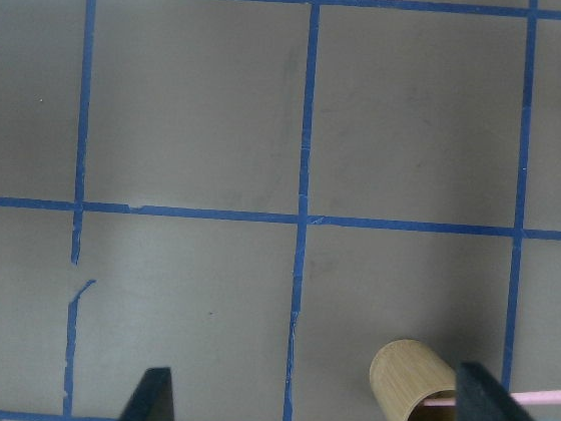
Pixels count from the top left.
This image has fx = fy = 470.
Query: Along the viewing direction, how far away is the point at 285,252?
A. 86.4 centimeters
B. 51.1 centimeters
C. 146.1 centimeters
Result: B
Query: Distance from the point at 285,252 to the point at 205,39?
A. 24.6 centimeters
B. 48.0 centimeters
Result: A
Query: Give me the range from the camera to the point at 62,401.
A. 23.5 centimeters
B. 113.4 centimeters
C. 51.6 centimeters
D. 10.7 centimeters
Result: C
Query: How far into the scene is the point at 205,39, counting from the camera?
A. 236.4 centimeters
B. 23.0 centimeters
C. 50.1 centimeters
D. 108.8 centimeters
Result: C
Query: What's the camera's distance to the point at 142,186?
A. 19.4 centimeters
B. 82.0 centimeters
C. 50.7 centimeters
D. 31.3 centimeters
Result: C
